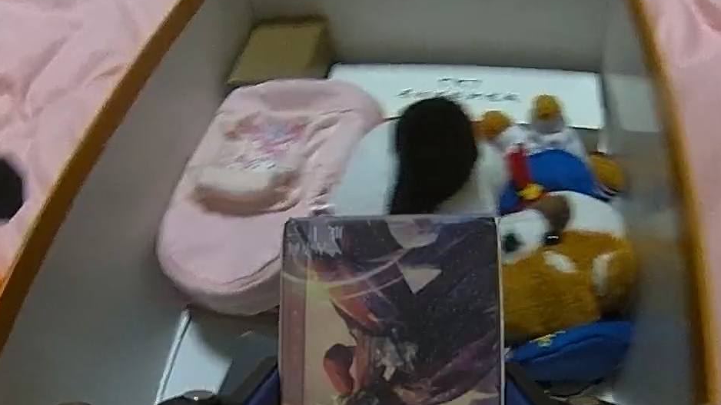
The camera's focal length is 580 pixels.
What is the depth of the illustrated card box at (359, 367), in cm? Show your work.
Physical size ~ 4.9 cm
Endpoints: (279, 367), (500, 367)
Apparent size = 500 - 279 = 221 px
Depth = focal length * physical size / apparent size = 580 * 4.9 / 221 = 12.9 cm
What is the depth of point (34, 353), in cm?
17.6
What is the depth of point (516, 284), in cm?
22.1
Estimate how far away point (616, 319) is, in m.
0.214
